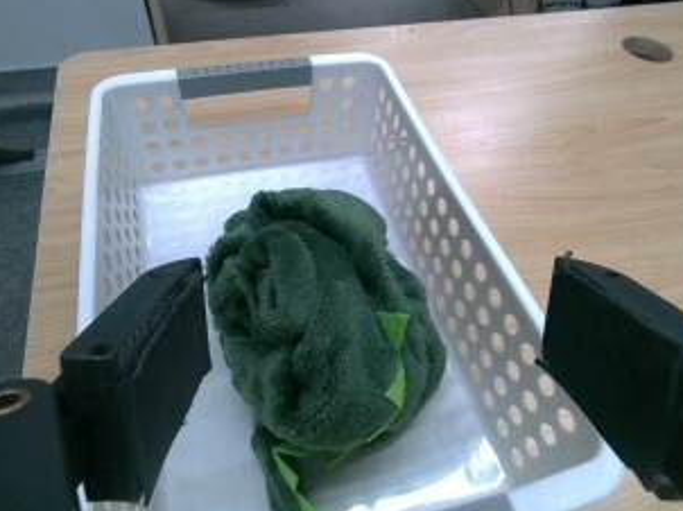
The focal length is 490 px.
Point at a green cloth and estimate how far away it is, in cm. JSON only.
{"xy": [333, 349], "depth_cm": 15.9}
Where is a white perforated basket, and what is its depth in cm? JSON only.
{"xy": [500, 460], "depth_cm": 22.6}
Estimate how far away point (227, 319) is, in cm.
21.9
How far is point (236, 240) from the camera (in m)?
0.21
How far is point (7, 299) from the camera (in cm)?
94.8
